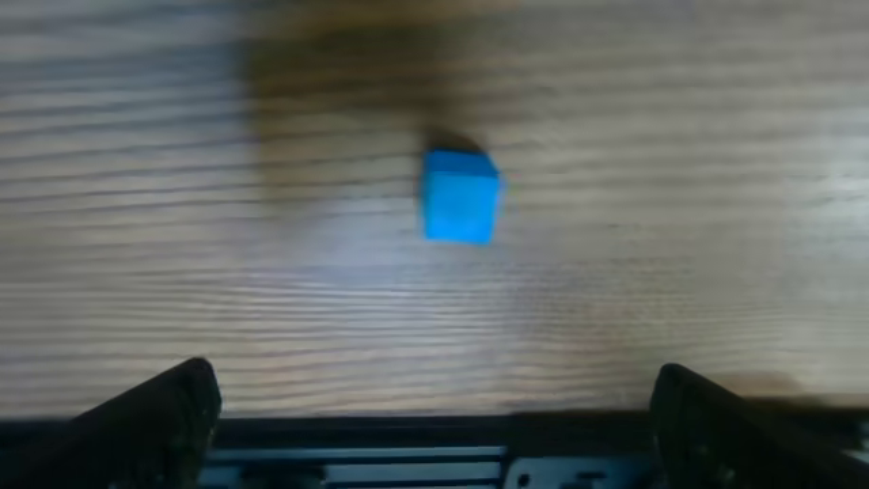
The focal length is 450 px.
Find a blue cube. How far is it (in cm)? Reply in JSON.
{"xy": [459, 174], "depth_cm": 14.9}
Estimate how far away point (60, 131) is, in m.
0.157
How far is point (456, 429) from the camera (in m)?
0.238
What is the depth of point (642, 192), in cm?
18.4
